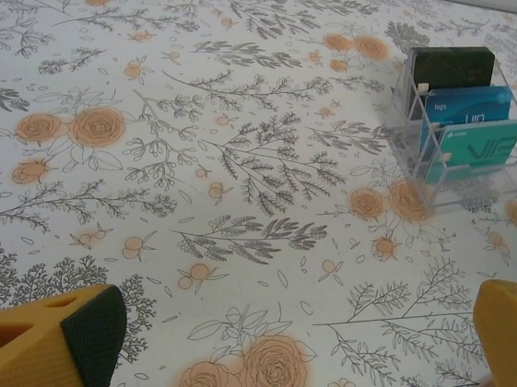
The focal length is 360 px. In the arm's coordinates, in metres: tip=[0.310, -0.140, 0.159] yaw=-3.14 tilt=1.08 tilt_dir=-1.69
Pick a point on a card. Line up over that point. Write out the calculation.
Card: pixel (477, 145)
Going straight down, the gripper lands at: (244, 370)
Gap right in the picture ~ 0.180 m
Gap up in the picture ~ 0.165 m
Picture right, in the arm's axes = (cos(yaw), sin(yaw)) = (cos(-3.14), sin(-3.14)) = (-1.000, -0.002)
Picture up, in the arm's axes = (-sin(yaw), cos(yaw)) = (0.002, -1.000)
Move = gap right * picture right + gap up * picture up = 0.180 * (-1.000, -0.002) + 0.165 * (0.002, -1.000) = (-0.180, -0.165) m
Goal = tip + move = (0.310, -0.140) + (-0.180, -0.165) = (0.130, -0.305) m
Length of the move = sqrt((-0.180)**2 + (-0.165)**2) = 0.244 m
Lined up before the move (within 0.02 m)? 0.244 >= 0.02, so no
